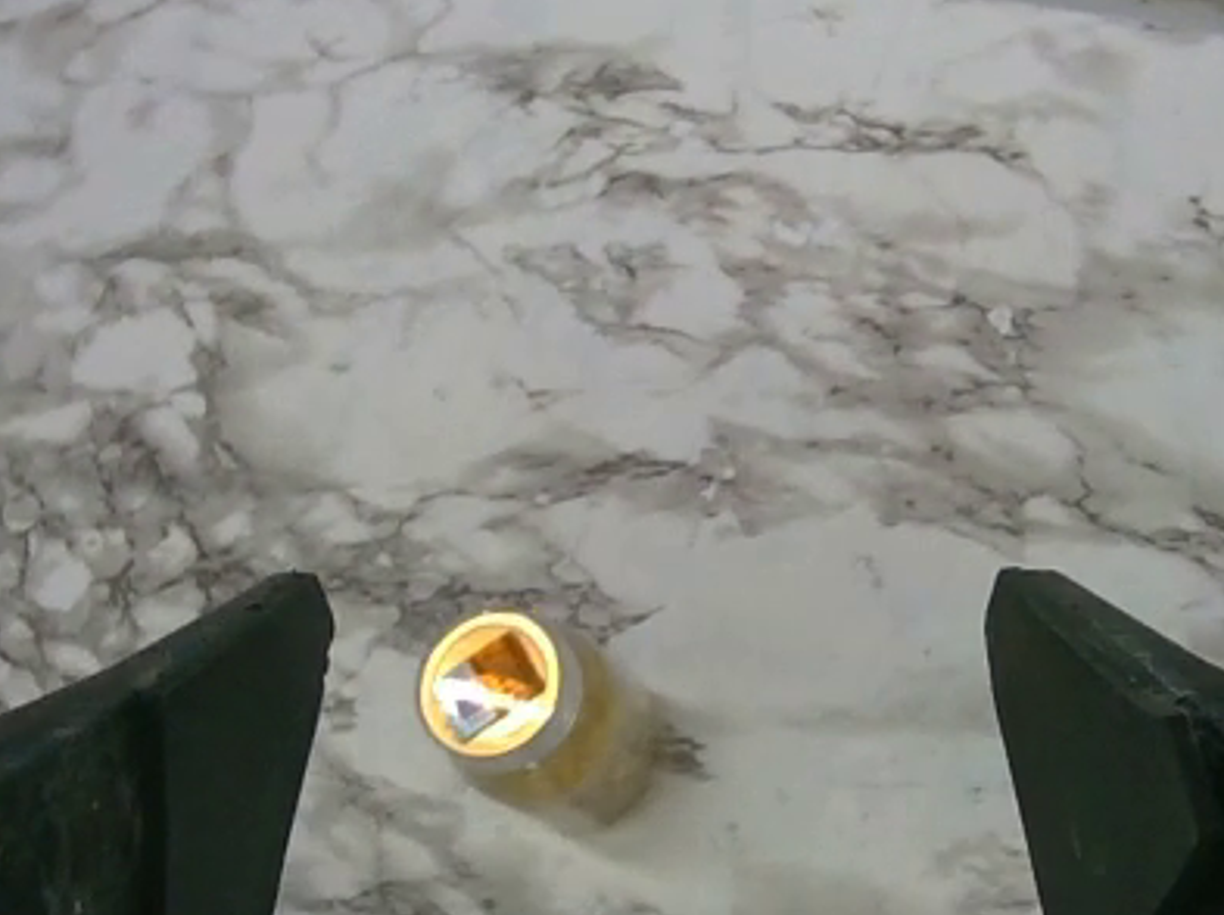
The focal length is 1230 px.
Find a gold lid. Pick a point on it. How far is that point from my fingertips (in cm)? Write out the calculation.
Where the fingertips would meet: at (656, 595), depth ≈ 14.9 cm
Gold lid: at (490, 689), depth ≈ 30.4 cm
Forward = object depth - fingertip depth = 30.4 - 14.9 = 15.5 cm
Right of the fingertips ≈ -4.8 cm
Down from the fingertips ≈ 4.2 cm
Distance = √(forward² + right² + down²) = √(15.5² + (-4.8)² + 4.2²) = 16.8 cm
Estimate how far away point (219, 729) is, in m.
0.114
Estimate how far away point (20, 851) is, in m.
0.080
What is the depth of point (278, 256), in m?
0.503
